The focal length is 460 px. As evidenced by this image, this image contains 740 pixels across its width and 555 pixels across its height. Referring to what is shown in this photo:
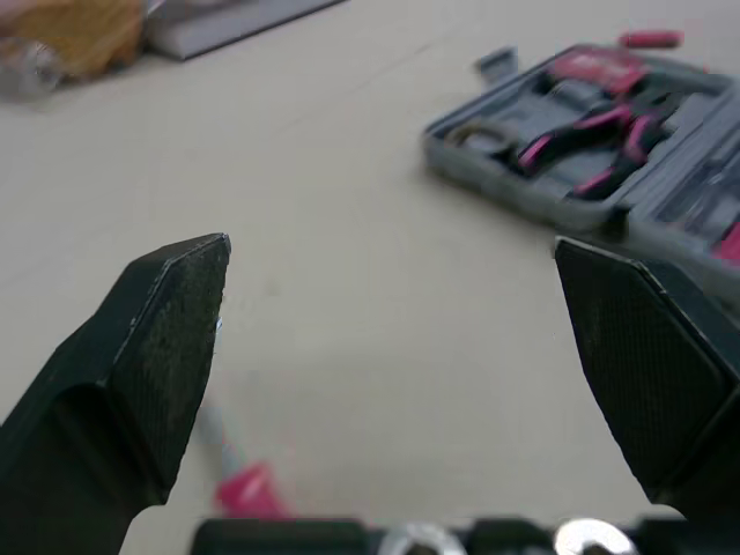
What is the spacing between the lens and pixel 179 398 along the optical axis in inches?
2.79

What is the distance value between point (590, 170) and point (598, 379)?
0.701 ft

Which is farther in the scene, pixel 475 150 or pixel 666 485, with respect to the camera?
pixel 475 150

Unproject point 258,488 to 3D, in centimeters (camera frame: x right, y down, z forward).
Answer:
(-3.6, 6.7, 14.1)

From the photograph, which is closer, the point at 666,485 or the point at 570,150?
the point at 666,485

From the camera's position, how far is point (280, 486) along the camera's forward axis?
0.480 ft

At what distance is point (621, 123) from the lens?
11.00 inches

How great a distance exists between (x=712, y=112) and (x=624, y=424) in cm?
30.1

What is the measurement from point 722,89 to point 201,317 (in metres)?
0.36

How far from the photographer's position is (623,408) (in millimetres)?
73

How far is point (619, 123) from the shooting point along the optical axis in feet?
0.92

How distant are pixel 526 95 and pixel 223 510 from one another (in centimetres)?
32.8

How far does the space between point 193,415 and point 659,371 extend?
7.4 cm

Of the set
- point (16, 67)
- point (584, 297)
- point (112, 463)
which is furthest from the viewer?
point (16, 67)

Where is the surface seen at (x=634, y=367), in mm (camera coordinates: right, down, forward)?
(41, 14, 70)

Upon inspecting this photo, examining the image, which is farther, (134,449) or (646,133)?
(646,133)

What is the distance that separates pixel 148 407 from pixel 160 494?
0.01m

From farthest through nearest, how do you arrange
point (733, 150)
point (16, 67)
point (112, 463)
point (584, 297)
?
point (16, 67) > point (733, 150) > point (584, 297) > point (112, 463)

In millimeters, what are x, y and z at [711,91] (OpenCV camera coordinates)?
(226, -123, 294)

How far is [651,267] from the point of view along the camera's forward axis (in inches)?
2.79

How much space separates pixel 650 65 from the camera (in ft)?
1.04

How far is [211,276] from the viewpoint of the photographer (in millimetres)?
88

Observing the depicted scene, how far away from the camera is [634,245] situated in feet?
0.72
